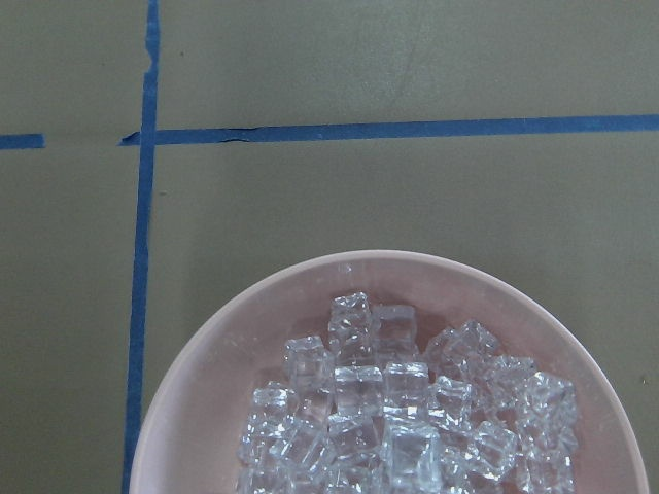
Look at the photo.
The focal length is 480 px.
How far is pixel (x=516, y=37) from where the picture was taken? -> 31 cm
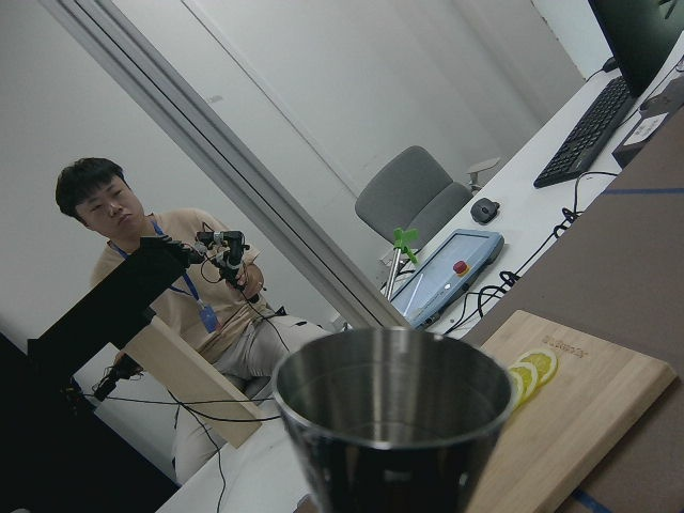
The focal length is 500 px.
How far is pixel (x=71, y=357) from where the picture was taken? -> 118 cm
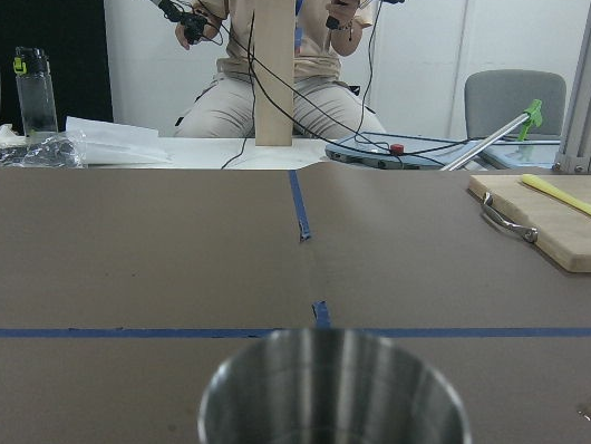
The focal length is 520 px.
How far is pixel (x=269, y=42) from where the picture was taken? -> 122 cm
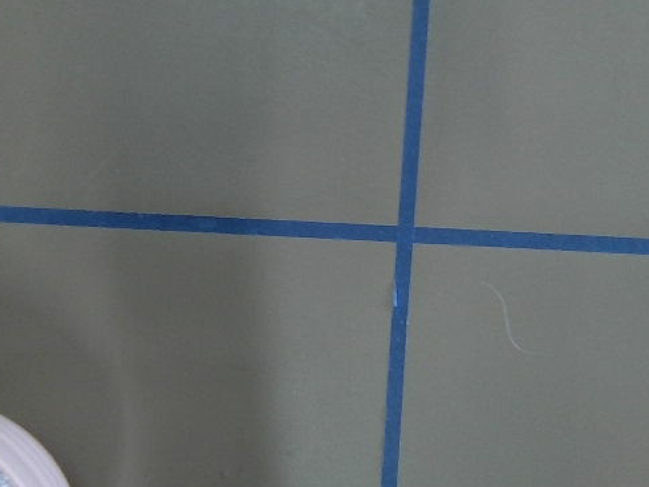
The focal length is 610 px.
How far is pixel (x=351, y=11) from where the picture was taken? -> 37 cm
